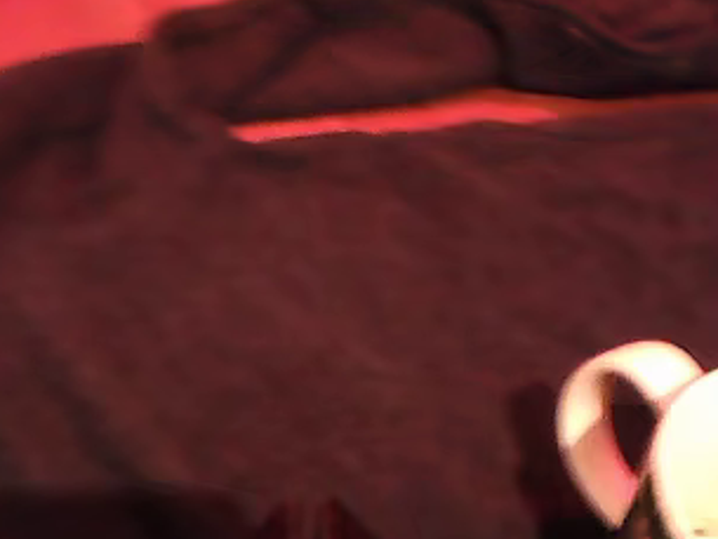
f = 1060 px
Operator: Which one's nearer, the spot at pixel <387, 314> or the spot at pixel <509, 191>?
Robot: The spot at pixel <387, 314>.
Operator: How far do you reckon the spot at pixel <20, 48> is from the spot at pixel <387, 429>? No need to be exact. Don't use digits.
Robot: Twenty-six centimetres.
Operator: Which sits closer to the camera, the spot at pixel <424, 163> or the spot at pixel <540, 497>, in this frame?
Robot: The spot at pixel <540, 497>.
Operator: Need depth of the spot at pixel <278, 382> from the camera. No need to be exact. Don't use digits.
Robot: Thirty-two centimetres.
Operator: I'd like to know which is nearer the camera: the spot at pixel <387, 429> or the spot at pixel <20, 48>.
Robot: The spot at pixel <387, 429>.
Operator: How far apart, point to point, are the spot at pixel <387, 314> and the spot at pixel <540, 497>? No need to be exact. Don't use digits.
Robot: Eight centimetres.
